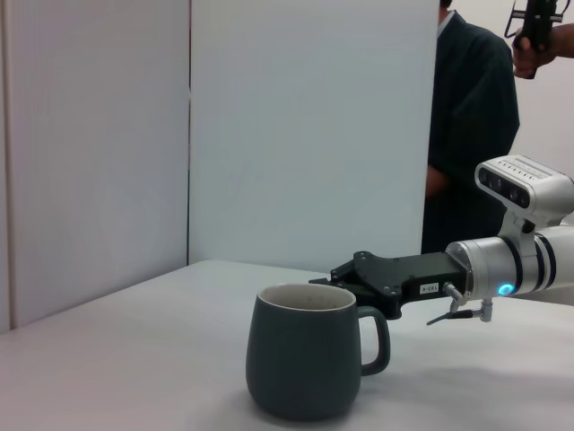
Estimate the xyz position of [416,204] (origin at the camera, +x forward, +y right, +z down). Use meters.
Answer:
(0.892, 0.221, -0.022)

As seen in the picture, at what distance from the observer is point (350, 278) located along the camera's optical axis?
1.703ft

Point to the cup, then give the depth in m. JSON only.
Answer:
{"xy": [300, 362], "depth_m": 0.412}

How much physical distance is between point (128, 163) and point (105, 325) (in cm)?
25.5

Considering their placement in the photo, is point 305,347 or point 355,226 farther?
point 355,226

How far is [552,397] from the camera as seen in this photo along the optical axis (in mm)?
479

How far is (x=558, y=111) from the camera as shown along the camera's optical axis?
77.82 inches

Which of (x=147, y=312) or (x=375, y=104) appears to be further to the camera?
(x=375, y=104)

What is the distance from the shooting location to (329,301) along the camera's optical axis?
46.1 centimetres

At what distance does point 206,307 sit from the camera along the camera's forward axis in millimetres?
710

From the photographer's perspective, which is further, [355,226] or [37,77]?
[355,226]

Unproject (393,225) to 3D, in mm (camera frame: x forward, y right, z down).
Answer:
(903, 186, 13)

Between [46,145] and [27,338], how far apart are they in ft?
0.70

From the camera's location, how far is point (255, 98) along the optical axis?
0.93 meters

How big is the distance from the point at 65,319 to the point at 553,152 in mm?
1876

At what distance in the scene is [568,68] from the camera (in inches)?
76.70

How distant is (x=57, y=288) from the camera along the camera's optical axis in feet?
2.18

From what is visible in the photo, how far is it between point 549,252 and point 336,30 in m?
0.53
